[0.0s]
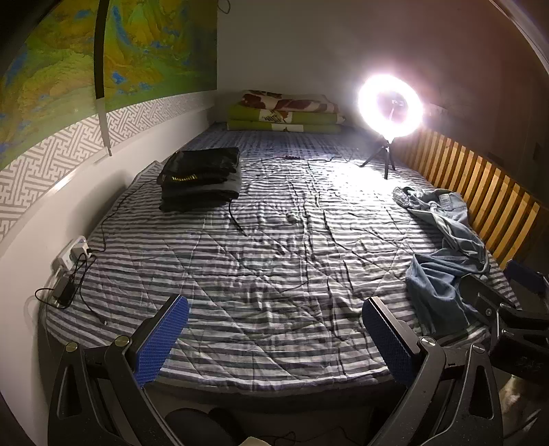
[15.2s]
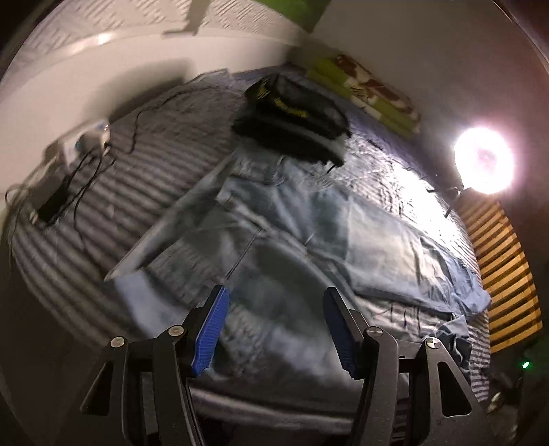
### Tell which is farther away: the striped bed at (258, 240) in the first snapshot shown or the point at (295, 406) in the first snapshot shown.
The striped bed at (258, 240) in the first snapshot shown

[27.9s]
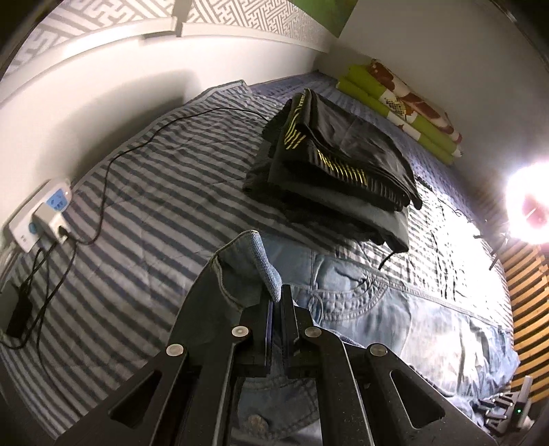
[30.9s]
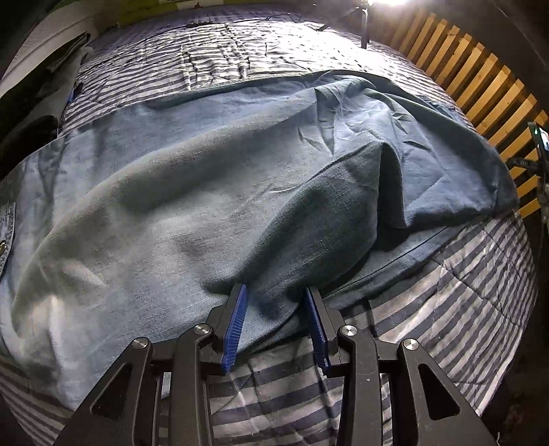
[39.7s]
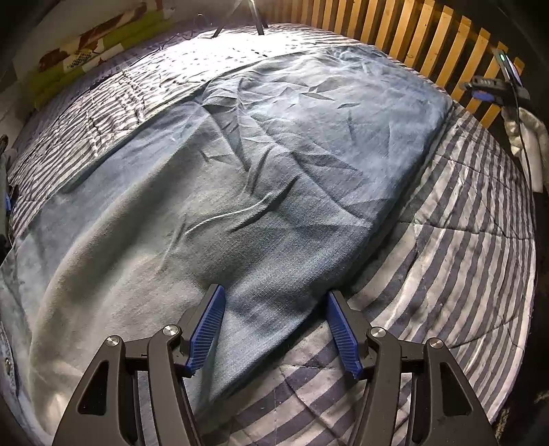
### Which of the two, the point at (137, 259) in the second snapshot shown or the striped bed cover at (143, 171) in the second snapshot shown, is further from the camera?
The striped bed cover at (143, 171) in the second snapshot shown

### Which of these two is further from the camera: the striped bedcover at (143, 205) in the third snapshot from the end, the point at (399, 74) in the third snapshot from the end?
The point at (399, 74) in the third snapshot from the end

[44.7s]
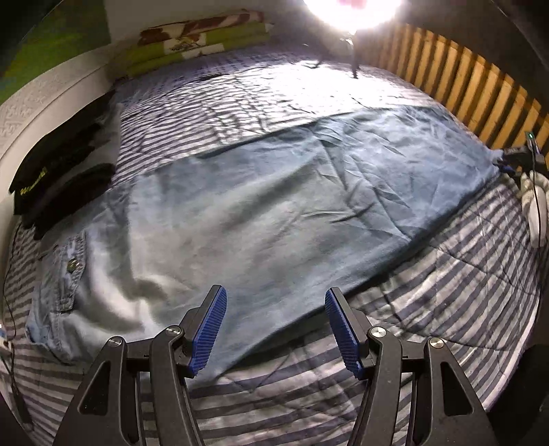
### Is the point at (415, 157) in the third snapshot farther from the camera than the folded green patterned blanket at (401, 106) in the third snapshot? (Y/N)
N

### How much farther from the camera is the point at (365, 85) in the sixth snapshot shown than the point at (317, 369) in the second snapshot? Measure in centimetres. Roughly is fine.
19 centimetres

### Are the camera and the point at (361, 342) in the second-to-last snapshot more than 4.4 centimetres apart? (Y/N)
Y

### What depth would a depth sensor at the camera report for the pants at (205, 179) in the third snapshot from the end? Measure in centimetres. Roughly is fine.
Approx. 14 centimetres

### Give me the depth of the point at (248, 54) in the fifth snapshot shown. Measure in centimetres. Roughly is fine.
Approx. 26 centimetres

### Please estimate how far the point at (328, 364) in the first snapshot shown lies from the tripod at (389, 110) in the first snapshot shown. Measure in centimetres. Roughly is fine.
Approx. 127 centimetres

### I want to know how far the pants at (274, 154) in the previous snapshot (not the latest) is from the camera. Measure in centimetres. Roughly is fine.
Approx. 14 centimetres

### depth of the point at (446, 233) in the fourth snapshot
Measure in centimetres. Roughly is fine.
Approx. 17 centimetres

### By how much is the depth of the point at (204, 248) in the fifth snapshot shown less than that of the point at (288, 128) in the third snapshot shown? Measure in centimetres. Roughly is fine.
11 centimetres

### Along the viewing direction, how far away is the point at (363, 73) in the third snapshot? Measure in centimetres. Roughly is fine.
Approx. 85 centimetres

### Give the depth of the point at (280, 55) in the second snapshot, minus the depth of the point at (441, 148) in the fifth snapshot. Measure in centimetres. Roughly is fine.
90 centimetres

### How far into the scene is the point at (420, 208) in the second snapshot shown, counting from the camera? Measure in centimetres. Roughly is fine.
Approx. 61 centimetres

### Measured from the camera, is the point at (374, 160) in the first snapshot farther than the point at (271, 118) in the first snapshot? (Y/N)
N

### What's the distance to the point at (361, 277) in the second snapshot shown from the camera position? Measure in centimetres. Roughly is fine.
Approx. 34 centimetres

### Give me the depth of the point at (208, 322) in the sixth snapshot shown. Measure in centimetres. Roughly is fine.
Approx. 8 centimetres

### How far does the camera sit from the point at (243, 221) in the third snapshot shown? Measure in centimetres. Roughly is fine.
Approx. 28 centimetres

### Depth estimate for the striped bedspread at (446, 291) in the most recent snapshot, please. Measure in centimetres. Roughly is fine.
Approx. 16 centimetres

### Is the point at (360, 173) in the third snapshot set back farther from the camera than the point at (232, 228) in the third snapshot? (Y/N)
N

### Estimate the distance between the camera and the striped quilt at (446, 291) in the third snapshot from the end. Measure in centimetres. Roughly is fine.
Approx. 15 centimetres

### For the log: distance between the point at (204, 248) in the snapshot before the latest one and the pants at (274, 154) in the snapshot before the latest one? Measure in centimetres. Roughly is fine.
Approx. 8 centimetres

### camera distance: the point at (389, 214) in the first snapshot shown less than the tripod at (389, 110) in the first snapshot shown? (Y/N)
Y

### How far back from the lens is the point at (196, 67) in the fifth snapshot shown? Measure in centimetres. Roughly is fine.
Approx. 24 centimetres

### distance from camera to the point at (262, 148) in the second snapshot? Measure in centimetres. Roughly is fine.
Approx. 43 centimetres

